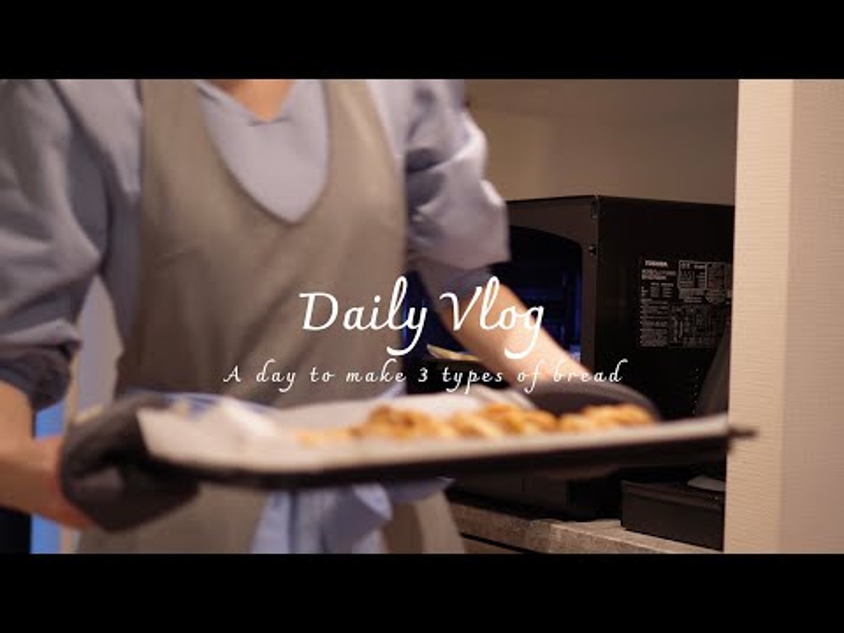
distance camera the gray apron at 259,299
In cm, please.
The camera is 132 cm from the gray apron at 259,299.

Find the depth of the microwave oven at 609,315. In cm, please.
About 196 cm.

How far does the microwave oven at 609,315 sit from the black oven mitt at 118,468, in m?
They're about 0.87 m apart.

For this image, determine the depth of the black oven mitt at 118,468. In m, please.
The camera is 1.21 m from the black oven mitt at 118,468.

